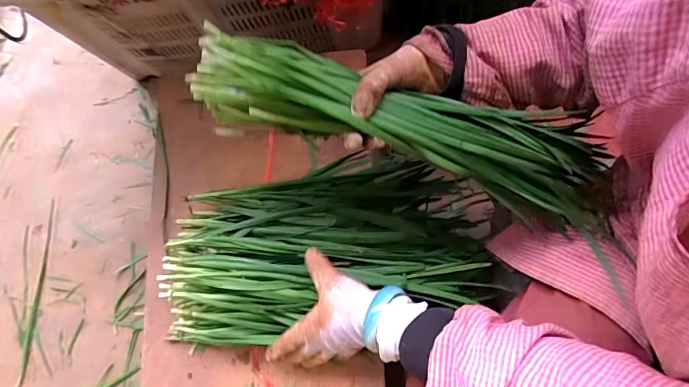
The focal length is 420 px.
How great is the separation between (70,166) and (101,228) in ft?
0.541

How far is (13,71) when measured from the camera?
0.952m

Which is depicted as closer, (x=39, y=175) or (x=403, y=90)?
(x=403, y=90)

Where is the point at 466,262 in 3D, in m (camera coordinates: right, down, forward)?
(0.138, 0.079, 0.475)

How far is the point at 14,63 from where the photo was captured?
3.125ft

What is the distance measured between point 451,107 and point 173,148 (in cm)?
37.6

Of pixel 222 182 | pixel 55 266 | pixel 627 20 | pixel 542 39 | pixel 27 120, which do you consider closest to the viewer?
pixel 627 20

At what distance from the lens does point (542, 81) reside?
38.8 centimetres

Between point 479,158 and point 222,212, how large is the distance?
31.2 centimetres

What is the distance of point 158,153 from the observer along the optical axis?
1.887ft

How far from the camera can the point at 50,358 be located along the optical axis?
800 mm

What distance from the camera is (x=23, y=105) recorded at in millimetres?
937

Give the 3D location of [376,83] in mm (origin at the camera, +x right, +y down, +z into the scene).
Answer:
(27, -92, 350)

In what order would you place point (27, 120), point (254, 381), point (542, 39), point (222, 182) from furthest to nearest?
point (27, 120), point (222, 182), point (254, 381), point (542, 39)

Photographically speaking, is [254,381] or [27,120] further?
[27,120]

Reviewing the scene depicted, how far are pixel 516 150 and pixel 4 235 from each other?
99.9 cm

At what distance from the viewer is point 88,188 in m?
0.878

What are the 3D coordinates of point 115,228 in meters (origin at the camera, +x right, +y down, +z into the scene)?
(-0.466, 0.072, 0.851)

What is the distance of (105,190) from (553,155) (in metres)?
0.850

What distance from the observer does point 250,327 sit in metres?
0.465

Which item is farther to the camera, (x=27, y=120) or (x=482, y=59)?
(x=27, y=120)

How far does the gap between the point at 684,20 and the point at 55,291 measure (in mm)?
1011

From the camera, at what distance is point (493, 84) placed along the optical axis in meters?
0.370
